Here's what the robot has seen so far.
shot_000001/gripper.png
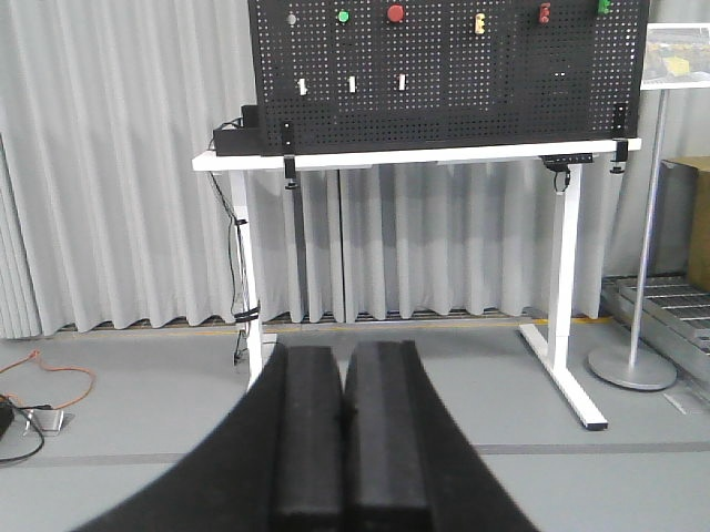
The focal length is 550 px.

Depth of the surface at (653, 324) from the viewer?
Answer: About 1.97 metres
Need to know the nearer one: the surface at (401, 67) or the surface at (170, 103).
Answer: The surface at (401, 67)
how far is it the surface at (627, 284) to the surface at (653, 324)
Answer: About 0.31 metres
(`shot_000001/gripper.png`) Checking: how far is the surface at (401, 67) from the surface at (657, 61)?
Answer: About 0.76 metres
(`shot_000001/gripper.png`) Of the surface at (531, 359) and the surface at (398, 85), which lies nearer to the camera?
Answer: The surface at (398, 85)
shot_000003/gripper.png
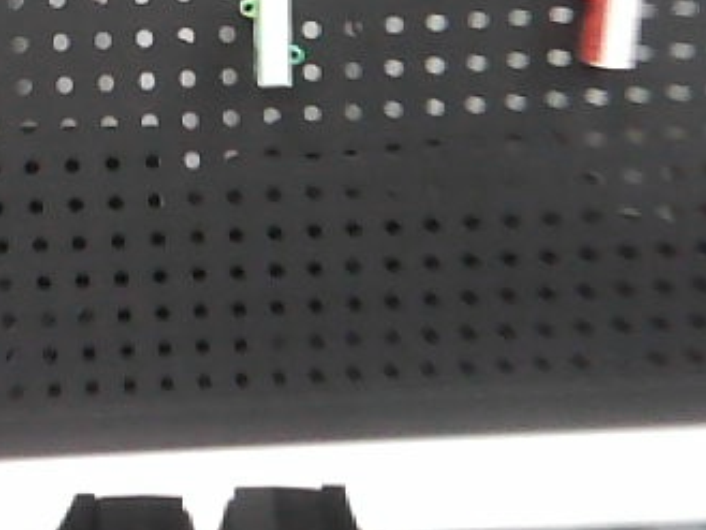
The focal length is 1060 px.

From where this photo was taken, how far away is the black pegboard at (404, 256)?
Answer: About 0.44 metres
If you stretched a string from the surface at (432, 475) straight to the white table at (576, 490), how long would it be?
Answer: About 0.06 metres
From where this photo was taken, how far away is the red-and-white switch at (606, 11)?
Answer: About 0.41 metres
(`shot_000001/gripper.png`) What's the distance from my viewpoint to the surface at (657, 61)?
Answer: About 1.55 metres
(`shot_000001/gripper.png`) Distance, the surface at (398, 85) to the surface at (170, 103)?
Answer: About 1.07 metres
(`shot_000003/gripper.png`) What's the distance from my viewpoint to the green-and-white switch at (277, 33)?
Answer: About 0.40 metres
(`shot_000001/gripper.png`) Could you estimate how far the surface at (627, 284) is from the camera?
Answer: About 2.26 metres
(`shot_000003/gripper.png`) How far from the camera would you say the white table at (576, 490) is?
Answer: About 0.45 metres
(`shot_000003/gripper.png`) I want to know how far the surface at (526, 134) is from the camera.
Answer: About 0.44 metres
